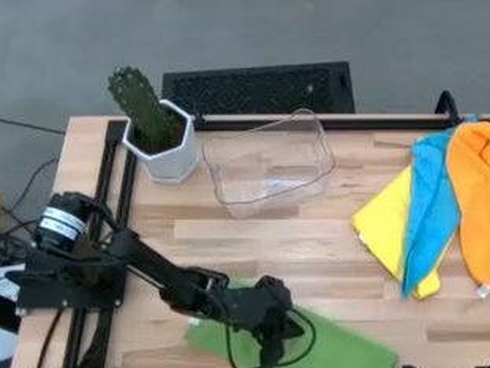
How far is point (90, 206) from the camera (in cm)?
70.8
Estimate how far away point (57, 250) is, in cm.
66.8
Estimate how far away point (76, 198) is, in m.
0.696
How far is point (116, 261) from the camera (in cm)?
69.6
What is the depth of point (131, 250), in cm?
71.1
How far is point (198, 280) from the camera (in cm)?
85.3
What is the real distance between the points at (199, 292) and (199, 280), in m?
0.022
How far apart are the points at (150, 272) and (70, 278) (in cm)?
24.6
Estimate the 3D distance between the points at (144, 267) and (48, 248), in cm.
13.2
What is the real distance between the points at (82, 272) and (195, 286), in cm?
20.7
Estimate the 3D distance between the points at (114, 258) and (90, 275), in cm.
23.4
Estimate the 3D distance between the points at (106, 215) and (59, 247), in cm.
7.4
